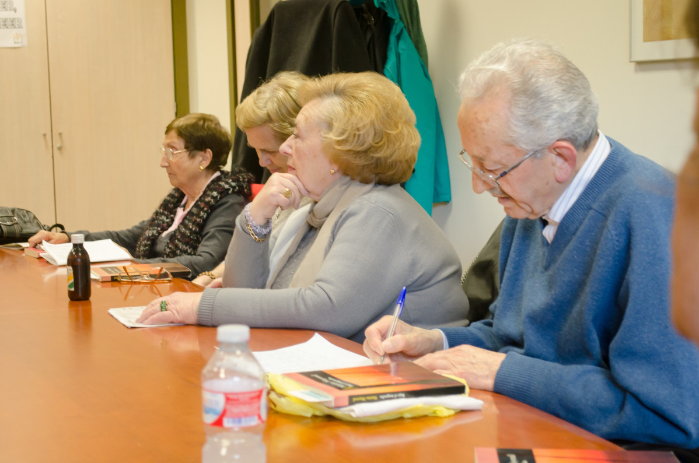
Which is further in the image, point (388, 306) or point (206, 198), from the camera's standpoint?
point (206, 198)

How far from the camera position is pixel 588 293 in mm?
1161

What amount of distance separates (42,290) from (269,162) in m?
0.94

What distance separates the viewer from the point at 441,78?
291 cm

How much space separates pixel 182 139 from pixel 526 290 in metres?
2.11

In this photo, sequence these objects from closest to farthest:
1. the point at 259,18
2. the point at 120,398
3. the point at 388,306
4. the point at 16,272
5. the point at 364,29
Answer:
the point at 120,398
the point at 388,306
the point at 16,272
the point at 364,29
the point at 259,18

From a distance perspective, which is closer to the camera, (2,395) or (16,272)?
(2,395)

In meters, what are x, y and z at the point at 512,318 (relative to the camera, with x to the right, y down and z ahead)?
(0.36, 0.19, 1.42)

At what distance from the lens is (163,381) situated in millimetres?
1135

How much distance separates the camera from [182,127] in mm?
3072

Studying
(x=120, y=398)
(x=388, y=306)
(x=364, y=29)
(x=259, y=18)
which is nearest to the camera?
(x=120, y=398)

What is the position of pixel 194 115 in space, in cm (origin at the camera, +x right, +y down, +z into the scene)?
(-75, -56, 318)

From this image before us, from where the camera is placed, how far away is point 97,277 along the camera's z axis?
2234 millimetres

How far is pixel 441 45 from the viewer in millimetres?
2900

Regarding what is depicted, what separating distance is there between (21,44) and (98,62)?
18.9 inches

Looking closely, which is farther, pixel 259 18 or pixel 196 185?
pixel 259 18

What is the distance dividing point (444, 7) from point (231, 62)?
1924 millimetres

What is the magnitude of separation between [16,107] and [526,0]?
3464mm

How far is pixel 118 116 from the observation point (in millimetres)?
4574

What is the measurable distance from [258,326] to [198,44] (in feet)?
11.8

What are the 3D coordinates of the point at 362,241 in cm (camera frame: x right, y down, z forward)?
(3, 2, 158)

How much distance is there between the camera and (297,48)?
293 cm

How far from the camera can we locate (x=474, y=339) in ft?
4.86
